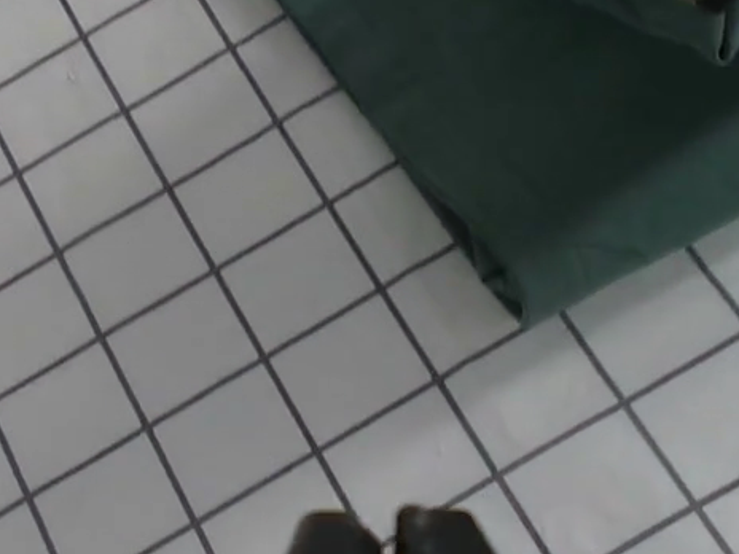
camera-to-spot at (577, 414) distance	47.0cm
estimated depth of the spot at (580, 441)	46.6cm
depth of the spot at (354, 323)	49.6cm
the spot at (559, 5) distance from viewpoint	51.0cm
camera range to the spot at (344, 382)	48.9cm
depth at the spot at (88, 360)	51.1cm
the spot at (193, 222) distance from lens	52.1cm
